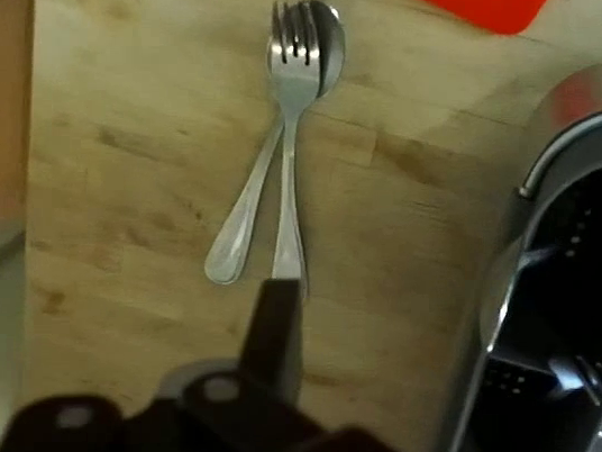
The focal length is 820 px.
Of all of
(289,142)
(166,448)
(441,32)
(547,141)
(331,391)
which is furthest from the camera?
(331,391)

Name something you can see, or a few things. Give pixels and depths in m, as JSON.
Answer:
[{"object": "fork", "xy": [293, 77], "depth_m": 0.442}]

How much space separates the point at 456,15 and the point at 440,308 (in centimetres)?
17.6

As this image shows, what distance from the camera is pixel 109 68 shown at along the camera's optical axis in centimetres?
47.6

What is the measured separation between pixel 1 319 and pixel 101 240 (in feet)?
1.878

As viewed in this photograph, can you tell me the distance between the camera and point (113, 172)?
1.658 feet

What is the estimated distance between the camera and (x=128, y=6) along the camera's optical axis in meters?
0.457

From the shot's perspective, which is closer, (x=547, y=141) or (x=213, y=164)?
(x=547, y=141)

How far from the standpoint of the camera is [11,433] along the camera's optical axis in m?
0.107

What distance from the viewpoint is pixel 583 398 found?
0.320 m

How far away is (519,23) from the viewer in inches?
15.84

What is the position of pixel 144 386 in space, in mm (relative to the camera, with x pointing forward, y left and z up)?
(574, 106, -109)

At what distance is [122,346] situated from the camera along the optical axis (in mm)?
563

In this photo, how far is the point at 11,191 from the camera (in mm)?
1633

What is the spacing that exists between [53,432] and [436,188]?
371mm

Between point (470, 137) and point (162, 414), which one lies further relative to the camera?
point (470, 137)

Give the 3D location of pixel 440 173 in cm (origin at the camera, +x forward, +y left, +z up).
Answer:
(45.4, -7.8, 2.9)

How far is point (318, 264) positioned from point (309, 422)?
0.393 metres
